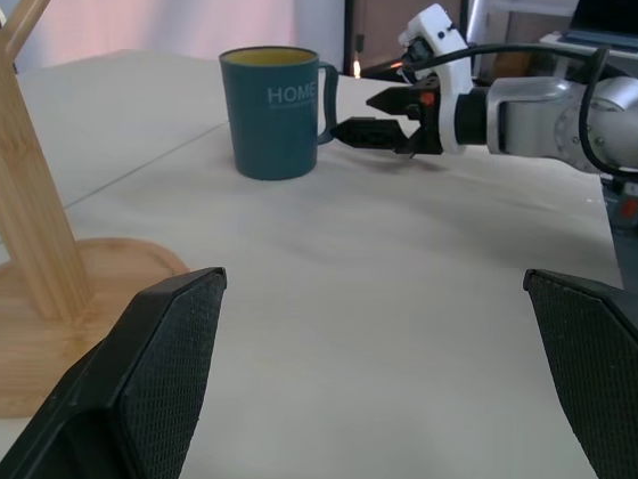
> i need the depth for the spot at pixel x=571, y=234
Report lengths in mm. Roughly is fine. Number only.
326
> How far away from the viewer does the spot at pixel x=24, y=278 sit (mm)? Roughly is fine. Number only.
222
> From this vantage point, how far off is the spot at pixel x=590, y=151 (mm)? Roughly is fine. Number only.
310
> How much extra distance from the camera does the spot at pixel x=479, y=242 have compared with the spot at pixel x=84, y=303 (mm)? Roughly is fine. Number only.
74
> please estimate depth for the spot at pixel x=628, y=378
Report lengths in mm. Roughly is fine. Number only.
64
